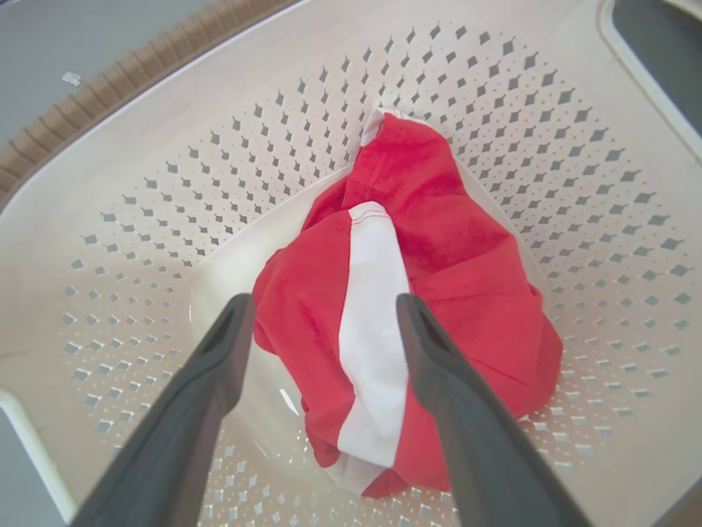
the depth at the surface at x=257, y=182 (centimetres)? 21.7 centimetres
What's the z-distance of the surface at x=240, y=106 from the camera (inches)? 6.3 inches
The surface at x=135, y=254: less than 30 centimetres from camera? Yes
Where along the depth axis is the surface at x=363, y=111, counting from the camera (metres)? 0.216 metres
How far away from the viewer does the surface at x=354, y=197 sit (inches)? 9.3 inches
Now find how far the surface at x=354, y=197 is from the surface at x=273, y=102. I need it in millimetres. 85 millimetres
